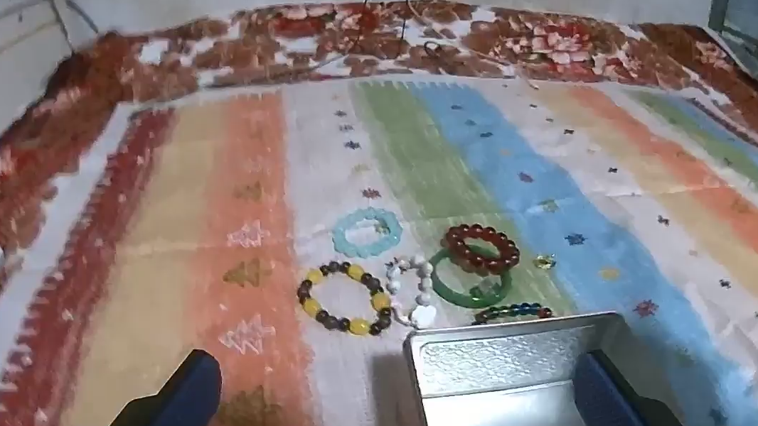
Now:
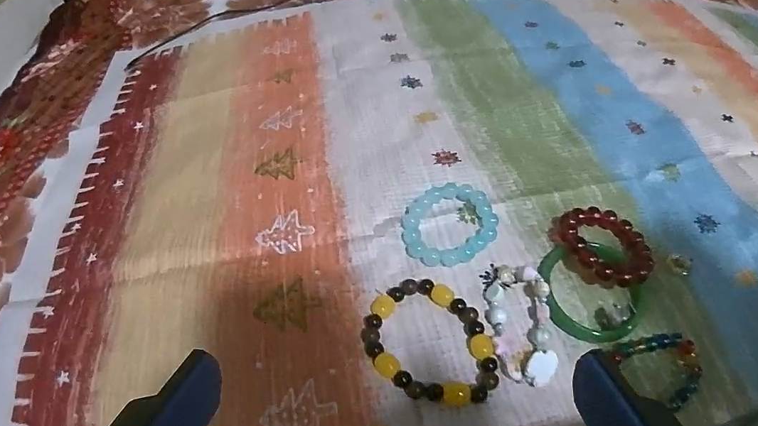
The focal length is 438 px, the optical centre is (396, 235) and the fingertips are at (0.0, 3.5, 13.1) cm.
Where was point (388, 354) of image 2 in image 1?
[314, 301]
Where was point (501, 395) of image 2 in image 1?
[392, 330]
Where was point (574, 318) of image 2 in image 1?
[453, 290]
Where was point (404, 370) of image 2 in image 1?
[324, 310]
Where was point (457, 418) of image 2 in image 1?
[359, 341]
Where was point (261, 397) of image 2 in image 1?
[221, 325]
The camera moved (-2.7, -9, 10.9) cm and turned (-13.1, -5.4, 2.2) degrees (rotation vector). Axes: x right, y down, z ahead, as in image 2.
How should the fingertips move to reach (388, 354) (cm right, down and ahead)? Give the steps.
In image 1: (314, 301)
Lens distortion: small
With the camera's turn undone = (314, 301) rotated by (13.1, 5.4, -2.2) degrees = (357, 202)
Parallax in y = 202 − 354 = -152 px
Pixels from centre = 202 − 235 = -33 px
Depth = (focal length × move down − pixels from centre × move ahead) ÷ parallax = (438 × (-9) − (-33) × 10.9) ÷ (-152) = (-3942 − (-359.7)) ÷ (-152) = -3582.3 ÷ (-152) = 23.6 cm
Right of the camera ≈ -0.4 cm
Down from the camera ≈ 6.6 cm
Offset = (right, down, depth) − fingertips = (-0.4, 6.6, 23.6) − (0.0, 3.5, 13.1) = (-0.4, 3.1, 10.5) cm
If I closed now, would that point be between the fingertips? no
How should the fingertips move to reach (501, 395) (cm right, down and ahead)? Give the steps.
In image 1: (392, 330)
Lens distortion: small
With the camera's turn undone = (392, 330) rotated by (13.1, 5.4, -2.2) degrees = (435, 228)
Parallax in y = 228 − 395 = -167 px
Pixels from centre = 228 − 235 = -7 px
Depth = (focal length × move down − pixels from centre × move ahead) ÷ parallax = (438 × (-9) − (-7) × 10.9) ÷ (-167) = (-3942 − (-76.3)) ÷ (-167) = -3865.7 ÷ (-167) = 23.1 cm
Right of the camera ≈ 6.0 cm
Down from the camera ≈ 9.1 cm
Offset = (right, down, depth) − fingertips = (6.0, 9.1, 23.1) − (0.0, 3.5, 13.1) = (6.0, 5.6, 10.0) cm
If I closed now, would that point be between the fingertips? no
